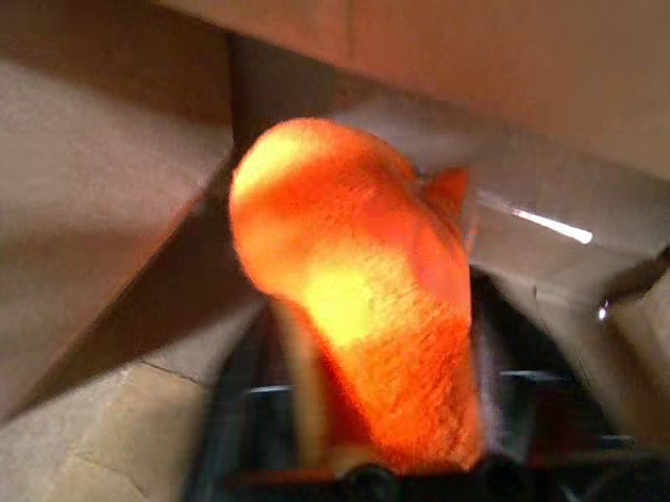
[request] Looking at this photo, what's the depth of the orange-red plush toy at (356, 304)?
[reply] approximately 74 mm
[request] Looking at this photo, what's the depth of the spot at pixel (348, 332)?
[reply] approximately 75 mm
[request] Looking at this photo, what's the depth of the spot at pixel (236, 368)?
[reply] approximately 77 mm
[request] Looking at this photo, what's the depth of the spot at pixel (463, 339)?
[reply] approximately 75 mm
[request] Looking at this photo, what's the depth of the spot at pixel (440, 385)?
[reply] approximately 71 mm
[request] Looking at this photo, what's the depth of the spot at pixel (332, 413)?
[reply] approximately 72 mm
[request] Need depth of the spot at pixel (259, 335) from the camera.
[reply] approximately 83 mm
[request] What's the z-distance of the spot at pixel (381, 227) from the camera?
[reply] approximately 76 mm
